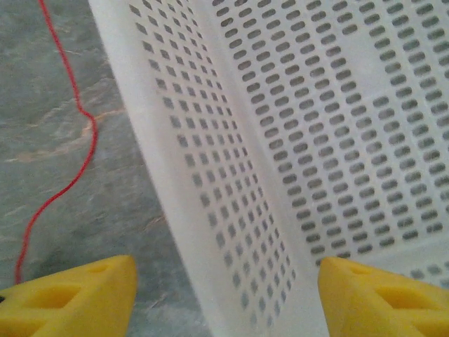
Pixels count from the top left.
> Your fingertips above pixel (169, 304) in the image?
yes
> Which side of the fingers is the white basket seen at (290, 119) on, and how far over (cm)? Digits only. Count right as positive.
4.8
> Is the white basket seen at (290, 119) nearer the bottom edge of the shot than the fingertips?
no
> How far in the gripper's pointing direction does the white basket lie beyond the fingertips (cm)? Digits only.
13.6
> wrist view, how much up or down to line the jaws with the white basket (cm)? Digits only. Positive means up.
1.3
